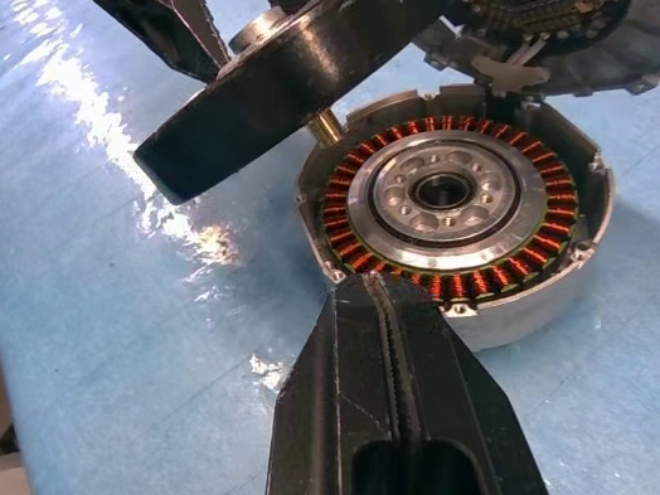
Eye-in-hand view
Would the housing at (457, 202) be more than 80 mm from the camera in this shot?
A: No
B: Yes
B: Yes
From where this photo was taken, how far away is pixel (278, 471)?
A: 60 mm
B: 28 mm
A: 60 mm
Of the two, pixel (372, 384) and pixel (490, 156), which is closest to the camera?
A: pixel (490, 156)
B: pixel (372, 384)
B: pixel (372, 384)
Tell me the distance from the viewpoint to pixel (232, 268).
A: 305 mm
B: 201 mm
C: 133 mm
B: 201 mm
